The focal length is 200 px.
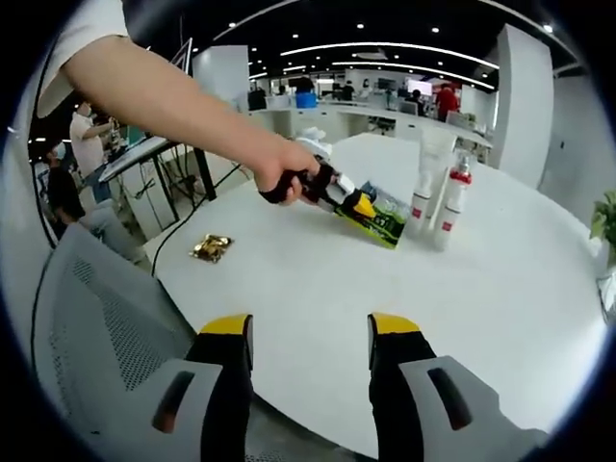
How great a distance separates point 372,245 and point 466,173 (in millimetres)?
193

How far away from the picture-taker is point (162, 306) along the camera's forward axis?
0.707ft

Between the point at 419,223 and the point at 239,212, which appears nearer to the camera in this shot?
the point at 419,223

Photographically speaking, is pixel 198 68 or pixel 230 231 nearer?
pixel 230 231

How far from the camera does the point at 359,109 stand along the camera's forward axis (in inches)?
100.36

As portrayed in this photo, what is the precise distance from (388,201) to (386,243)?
97 mm

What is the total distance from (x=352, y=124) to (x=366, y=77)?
3.20 meters

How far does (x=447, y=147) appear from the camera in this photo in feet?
0.79

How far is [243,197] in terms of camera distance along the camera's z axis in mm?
461

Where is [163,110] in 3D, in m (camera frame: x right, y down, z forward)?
(-0.160, -0.128, 0.151)

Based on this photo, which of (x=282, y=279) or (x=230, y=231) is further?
(x=230, y=231)

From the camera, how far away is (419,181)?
0.910 ft

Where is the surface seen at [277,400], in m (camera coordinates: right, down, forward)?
(-0.031, 0.167, 0.140)

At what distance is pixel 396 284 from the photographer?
0.25 meters

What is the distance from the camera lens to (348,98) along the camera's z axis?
173.81 inches

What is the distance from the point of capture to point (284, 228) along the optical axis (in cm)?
36.0

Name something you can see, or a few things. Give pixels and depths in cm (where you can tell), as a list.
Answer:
- crumpled gold wrapper (210, 247): 31.9 cm
- white round table (500, 318)
- red cap (463, 177): 23.2 cm
- sachet (383, 225): 32.7 cm
- potted plant (604, 217)
- tall white tube (430, 173): 26.3 cm

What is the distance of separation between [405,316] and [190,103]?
0.35 metres
